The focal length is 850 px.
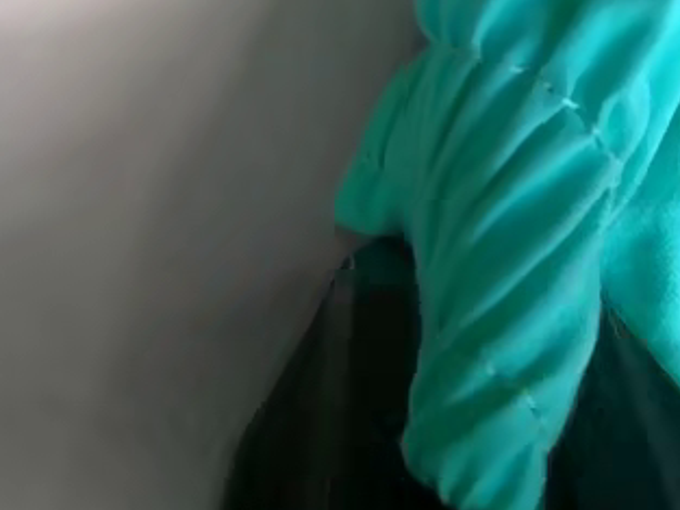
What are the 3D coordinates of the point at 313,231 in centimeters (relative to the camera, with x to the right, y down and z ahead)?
(-0.3, -0.3, 9.4)

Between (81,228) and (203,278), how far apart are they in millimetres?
13

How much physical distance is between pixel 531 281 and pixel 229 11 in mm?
44

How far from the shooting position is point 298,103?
9.0 centimetres

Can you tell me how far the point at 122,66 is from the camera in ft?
0.270

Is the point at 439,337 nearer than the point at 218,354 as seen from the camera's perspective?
Yes

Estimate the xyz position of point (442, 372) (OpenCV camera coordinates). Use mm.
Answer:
(8, 8, 63)

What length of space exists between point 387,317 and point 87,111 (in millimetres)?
36

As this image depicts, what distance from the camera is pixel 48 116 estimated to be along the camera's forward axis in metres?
0.080

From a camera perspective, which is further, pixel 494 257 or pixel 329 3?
pixel 329 3

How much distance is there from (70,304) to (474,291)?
0.133ft

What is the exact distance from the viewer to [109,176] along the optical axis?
0.273 ft

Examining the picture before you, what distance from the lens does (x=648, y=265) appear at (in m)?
0.091

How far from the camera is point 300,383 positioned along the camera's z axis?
2.52 inches

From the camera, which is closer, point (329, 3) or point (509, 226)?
point (509, 226)

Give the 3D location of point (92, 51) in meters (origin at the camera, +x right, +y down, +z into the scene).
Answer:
(-0.023, -0.019, 0.081)

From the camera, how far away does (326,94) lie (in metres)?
0.092

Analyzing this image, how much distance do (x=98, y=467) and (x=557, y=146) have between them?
0.176ft

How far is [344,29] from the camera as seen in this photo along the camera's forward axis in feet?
0.298

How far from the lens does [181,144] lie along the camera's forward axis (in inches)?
3.38

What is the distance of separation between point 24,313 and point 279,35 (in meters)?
0.037
